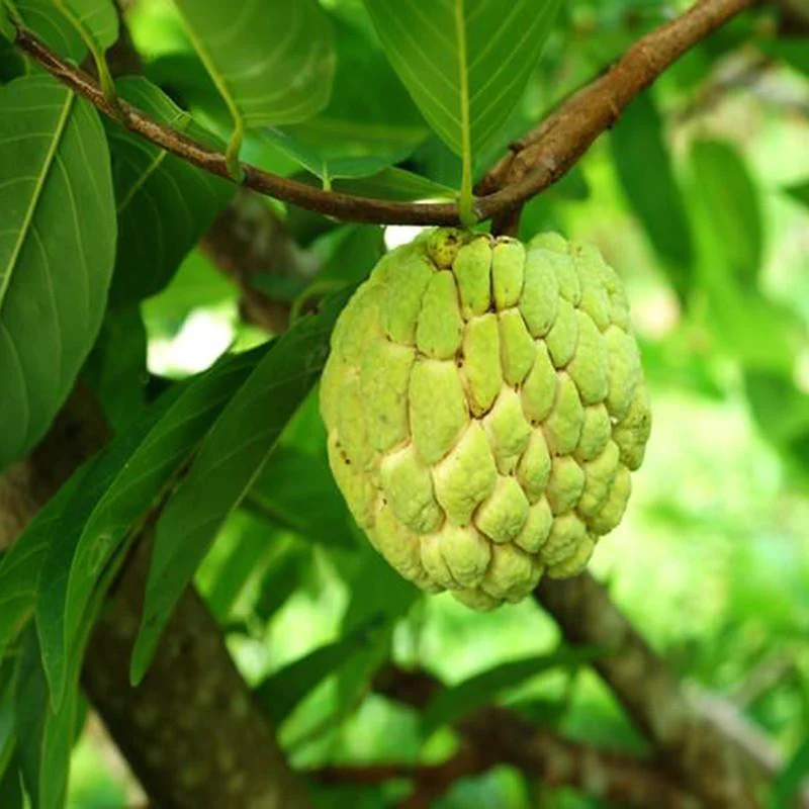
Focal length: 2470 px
From the image, the width of the green fruit near 484,412 is estimated at eight centimetres.
Straight-line distance, the green fruit near 484,412 to the large green leaf near 229,467: eight centimetres.
